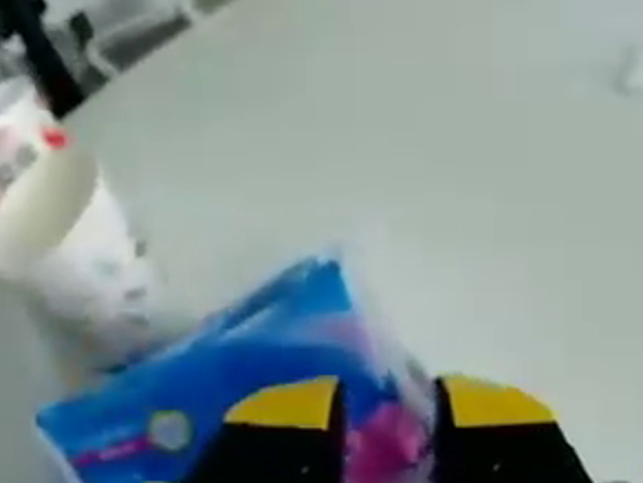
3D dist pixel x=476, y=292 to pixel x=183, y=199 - 17.8 cm
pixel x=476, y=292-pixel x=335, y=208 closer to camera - Pixel x=476, y=292
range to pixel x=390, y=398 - 13.4 cm
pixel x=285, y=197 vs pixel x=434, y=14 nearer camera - Pixel x=285, y=197
